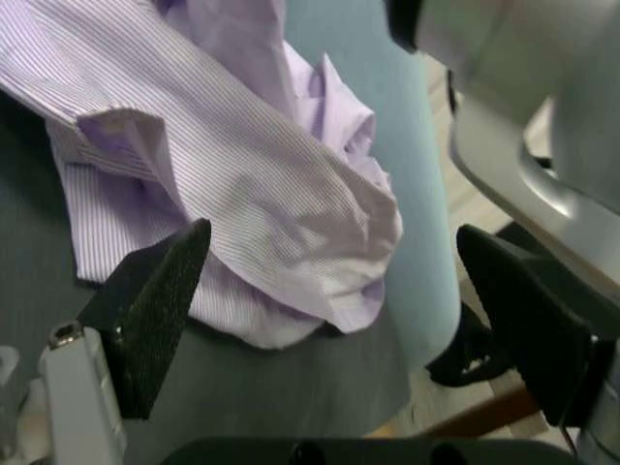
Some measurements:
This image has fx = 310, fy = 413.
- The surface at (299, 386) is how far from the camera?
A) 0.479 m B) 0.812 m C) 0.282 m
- C)
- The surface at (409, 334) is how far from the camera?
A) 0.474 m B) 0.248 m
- A)
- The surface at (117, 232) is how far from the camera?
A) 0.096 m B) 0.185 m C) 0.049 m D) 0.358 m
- B)
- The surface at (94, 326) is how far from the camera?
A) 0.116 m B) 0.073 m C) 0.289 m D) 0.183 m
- B)
